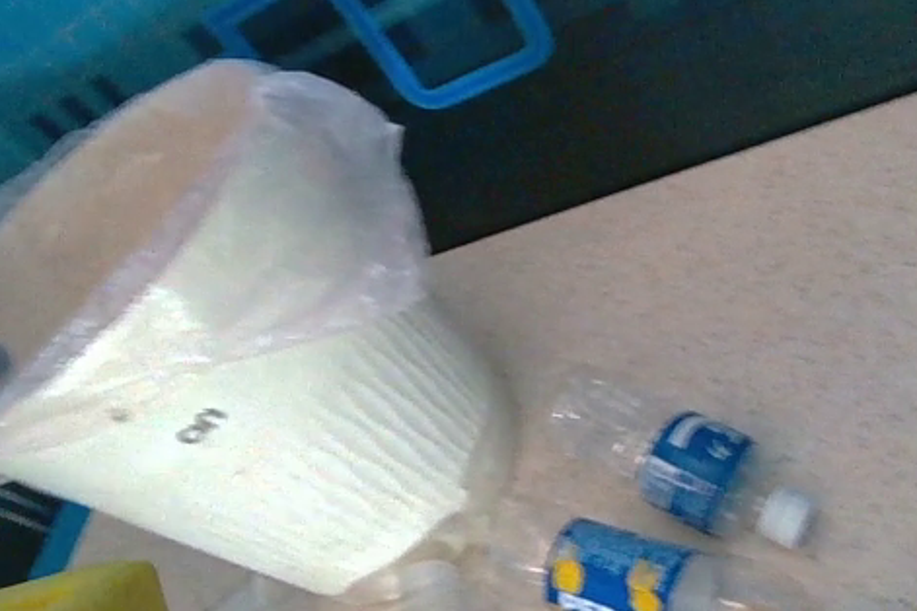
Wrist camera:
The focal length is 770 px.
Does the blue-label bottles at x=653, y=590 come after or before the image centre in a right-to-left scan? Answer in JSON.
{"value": "before"}
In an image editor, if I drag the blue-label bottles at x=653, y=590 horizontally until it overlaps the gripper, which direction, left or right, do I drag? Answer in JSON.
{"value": "left"}
